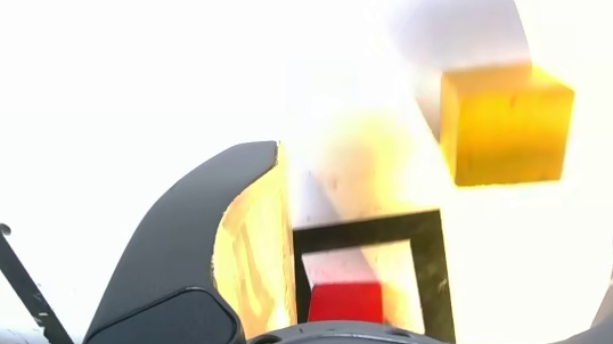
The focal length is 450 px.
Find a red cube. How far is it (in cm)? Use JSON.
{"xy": [345, 300], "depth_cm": 25.0}
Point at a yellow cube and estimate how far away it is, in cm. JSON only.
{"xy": [505, 123], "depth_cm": 16.6}
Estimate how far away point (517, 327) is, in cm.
25.8
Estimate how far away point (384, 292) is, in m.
0.261
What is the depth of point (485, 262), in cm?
24.1
